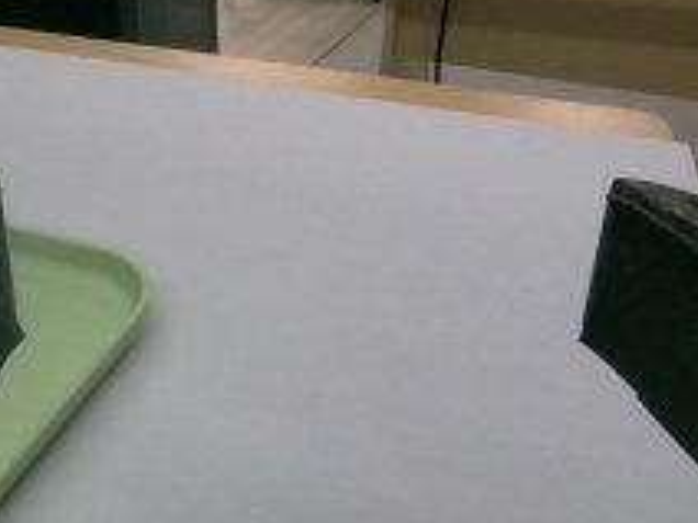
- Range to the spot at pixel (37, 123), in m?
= 0.395
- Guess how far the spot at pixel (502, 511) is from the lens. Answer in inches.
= 8.2
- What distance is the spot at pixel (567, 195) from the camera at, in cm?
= 36.5
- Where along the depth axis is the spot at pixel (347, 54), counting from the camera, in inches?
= 97.6
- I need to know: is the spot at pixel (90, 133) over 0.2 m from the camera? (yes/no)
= yes
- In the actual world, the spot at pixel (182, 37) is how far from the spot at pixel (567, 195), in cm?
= 178.1
